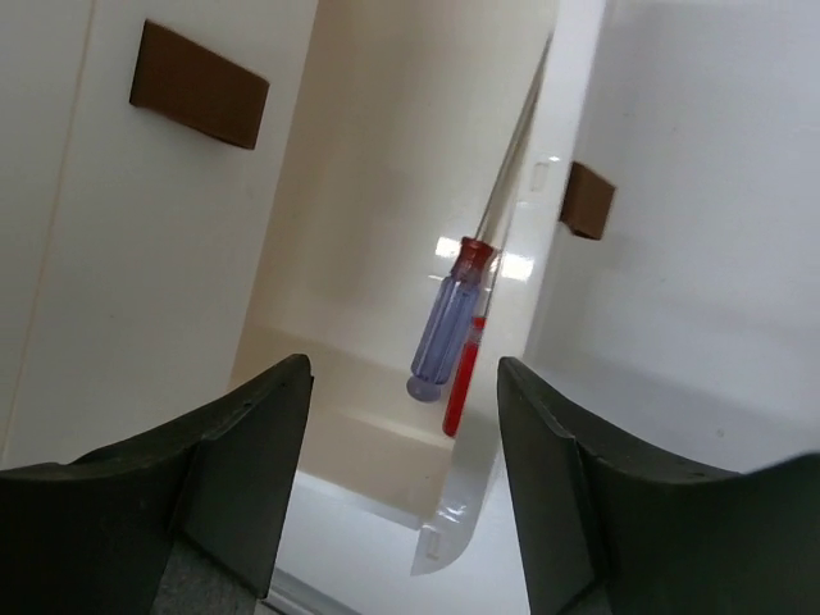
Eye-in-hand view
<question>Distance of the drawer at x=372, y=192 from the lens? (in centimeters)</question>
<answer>24.3</answer>
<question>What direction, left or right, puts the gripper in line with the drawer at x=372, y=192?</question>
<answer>left</answer>
